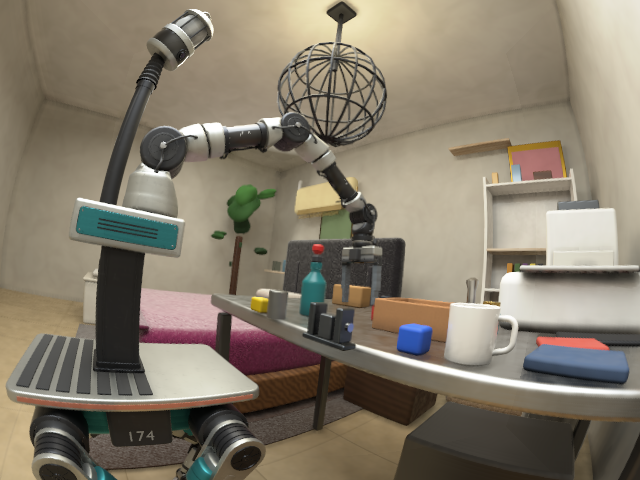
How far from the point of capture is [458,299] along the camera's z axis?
8.399 ft

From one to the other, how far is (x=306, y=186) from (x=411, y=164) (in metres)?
2.02

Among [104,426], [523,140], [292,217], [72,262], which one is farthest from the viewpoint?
[292,217]

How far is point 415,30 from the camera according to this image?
1.67 m

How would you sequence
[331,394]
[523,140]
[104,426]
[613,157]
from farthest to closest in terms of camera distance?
[523,140] → [331,394] → [613,157] → [104,426]

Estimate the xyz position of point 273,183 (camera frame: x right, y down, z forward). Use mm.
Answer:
(-916, -1112, 5297)

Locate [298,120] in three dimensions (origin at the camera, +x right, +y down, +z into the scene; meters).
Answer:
(-0.060, -0.334, 0.719)

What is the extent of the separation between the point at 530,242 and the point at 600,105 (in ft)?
4.52

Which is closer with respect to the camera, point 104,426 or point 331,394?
point 104,426

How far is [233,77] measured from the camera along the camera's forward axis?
252.1cm

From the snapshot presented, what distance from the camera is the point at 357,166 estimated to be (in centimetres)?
391.5

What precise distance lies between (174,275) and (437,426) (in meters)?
4.21

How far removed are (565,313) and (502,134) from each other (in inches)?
104.37

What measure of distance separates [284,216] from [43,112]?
4676 millimetres

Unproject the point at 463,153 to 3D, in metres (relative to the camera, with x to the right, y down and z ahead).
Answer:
(1.586, -0.956, 2.660)

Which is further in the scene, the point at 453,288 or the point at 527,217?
the point at 453,288

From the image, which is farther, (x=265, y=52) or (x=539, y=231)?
(x=265, y=52)

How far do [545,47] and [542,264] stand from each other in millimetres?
1839

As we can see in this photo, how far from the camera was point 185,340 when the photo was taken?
118.5 centimetres

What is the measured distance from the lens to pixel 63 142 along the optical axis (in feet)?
8.58

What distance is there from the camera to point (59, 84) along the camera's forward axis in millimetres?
2074

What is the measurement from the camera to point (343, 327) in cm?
45.3

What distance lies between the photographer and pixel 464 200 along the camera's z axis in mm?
2676
